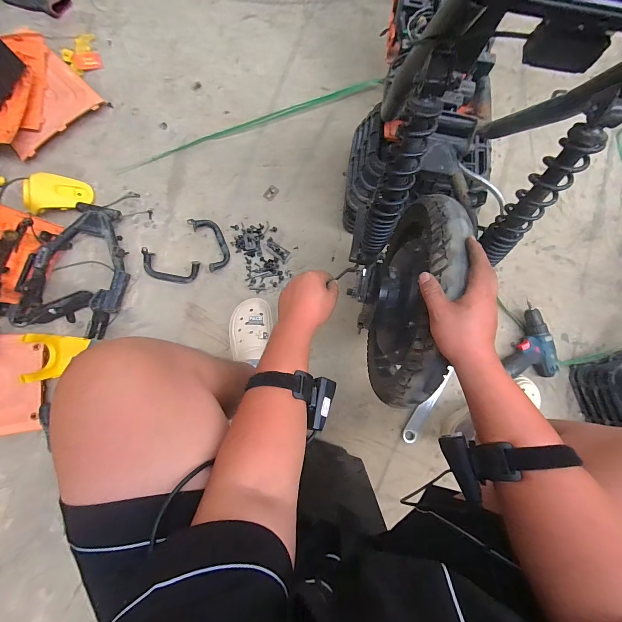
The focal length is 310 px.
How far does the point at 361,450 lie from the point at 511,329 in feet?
1.72

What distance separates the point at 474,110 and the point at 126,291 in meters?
0.92

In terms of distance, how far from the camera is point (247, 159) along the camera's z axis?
0.90 m

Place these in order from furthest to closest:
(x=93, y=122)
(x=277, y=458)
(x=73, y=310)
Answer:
1. (x=93, y=122)
2. (x=73, y=310)
3. (x=277, y=458)

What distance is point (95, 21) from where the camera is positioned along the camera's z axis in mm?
960

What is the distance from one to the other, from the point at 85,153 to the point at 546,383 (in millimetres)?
1435

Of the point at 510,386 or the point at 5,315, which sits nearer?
the point at 510,386

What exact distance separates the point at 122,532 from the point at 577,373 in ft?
3.36

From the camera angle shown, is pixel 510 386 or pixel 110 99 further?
pixel 110 99

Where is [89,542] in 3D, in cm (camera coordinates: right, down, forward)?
(-19.9, 20.8, 27.8)

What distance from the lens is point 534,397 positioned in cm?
76.9

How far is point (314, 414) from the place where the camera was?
408mm

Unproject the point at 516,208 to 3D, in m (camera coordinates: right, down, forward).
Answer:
(0.293, -0.146, 0.442)

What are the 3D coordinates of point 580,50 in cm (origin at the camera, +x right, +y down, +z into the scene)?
(22.9, -22.1, 26.3)

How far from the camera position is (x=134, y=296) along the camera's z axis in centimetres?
83.1

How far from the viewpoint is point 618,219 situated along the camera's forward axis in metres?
0.90

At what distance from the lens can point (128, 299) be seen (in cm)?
82.9

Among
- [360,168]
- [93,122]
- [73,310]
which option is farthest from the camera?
[93,122]

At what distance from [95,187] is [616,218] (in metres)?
1.49

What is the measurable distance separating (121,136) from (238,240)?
46.1 cm

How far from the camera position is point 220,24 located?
0.95 metres

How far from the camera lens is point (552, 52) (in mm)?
271
